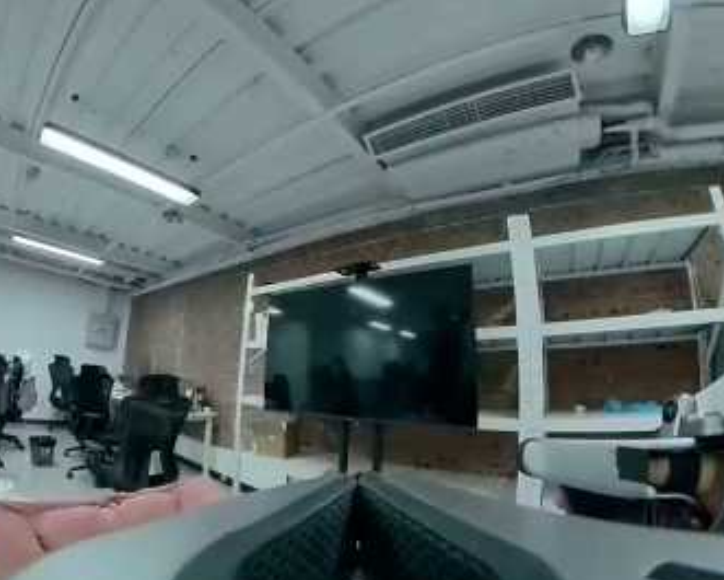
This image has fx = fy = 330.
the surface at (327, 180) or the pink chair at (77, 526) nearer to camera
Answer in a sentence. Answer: Of the two, the surface at (327, 180) and the pink chair at (77, 526), the one nearest the camera is the pink chair at (77, 526).
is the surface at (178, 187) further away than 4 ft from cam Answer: Yes.
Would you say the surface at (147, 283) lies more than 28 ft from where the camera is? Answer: No.
